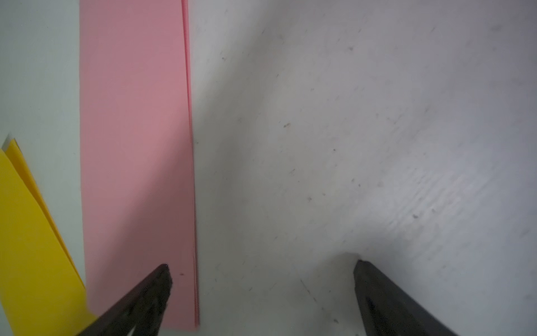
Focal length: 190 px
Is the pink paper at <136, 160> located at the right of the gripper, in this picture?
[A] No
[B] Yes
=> [A] No
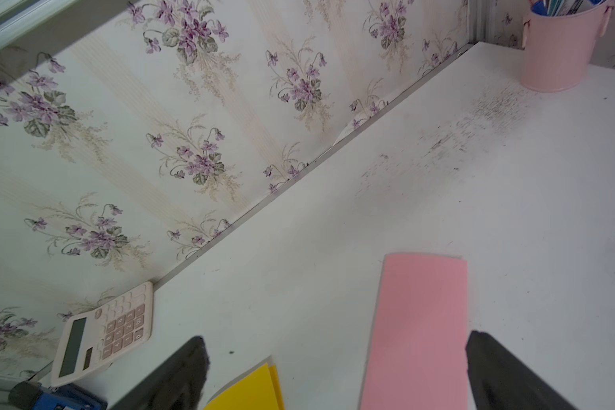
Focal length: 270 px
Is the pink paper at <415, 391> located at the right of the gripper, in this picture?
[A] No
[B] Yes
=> [B] Yes
